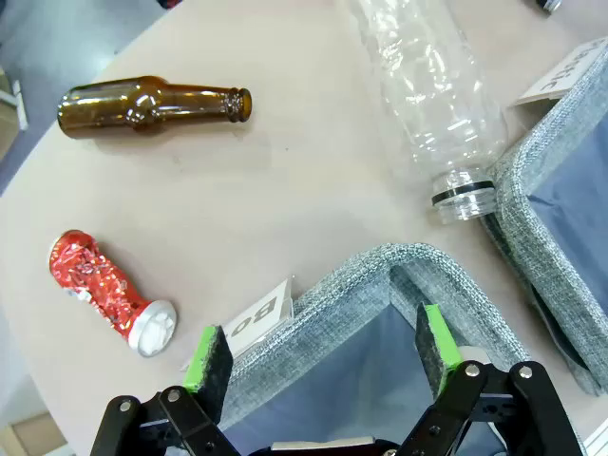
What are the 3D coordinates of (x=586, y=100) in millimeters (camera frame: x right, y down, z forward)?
(181, -85, 155)

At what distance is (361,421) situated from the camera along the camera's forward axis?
23.0 cm

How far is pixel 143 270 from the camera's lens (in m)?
0.274

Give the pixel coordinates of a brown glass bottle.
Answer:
(153, 105)

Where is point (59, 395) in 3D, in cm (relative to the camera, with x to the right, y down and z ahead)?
(-26.8, 17.8, 27.9)

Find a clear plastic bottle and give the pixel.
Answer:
[432, 105]

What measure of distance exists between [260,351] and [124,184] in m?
0.208

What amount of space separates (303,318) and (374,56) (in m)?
0.171

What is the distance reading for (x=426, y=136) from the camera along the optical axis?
0.631 ft

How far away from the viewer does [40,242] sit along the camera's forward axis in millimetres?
300

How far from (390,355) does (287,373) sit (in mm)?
76

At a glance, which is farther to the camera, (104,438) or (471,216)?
(471,216)

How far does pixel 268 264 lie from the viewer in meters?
0.257

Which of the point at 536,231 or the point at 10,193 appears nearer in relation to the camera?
the point at 536,231

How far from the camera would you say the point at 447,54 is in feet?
0.613

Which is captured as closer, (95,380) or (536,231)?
(536,231)

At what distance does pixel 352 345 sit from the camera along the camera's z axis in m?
0.237

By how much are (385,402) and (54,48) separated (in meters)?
2.085

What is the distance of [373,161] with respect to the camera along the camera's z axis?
0.825 ft

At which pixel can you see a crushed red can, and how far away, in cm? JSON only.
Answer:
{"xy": [103, 288], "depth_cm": 24.1}
